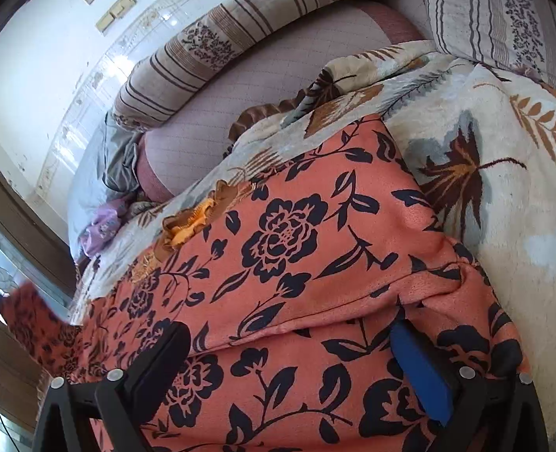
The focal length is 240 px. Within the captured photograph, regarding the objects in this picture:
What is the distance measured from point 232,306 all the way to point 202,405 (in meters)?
0.063

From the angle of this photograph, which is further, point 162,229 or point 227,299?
point 162,229

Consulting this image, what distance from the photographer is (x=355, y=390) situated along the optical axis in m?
0.075

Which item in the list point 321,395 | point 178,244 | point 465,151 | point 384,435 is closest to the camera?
point 384,435

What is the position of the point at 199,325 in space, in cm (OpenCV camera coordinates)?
(-5.1, 6.3, 14.2)

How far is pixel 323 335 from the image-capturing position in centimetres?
9.9

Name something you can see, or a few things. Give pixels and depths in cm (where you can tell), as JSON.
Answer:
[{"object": "purple cloth", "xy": [103, 226], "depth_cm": 52.8}, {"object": "leaf-patterned blanket", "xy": [500, 194]}, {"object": "pink quilted sheet", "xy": [284, 72], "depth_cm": 41.2}, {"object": "grey cloth", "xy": [115, 159], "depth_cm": 55.4}]

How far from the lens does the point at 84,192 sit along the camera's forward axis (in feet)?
2.067

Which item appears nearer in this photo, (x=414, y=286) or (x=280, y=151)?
(x=414, y=286)

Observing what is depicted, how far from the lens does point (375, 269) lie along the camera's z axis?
10.3cm

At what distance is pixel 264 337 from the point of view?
11.4 cm

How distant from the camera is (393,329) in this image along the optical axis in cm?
8.3

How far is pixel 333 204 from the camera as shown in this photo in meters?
0.148

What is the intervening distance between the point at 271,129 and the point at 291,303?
0.375m

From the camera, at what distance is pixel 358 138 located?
0.570 feet

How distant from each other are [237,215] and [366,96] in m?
0.277

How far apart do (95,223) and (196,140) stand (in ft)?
1.224

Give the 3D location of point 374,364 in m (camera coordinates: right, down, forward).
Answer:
(0.039, 0.055, 0.080)
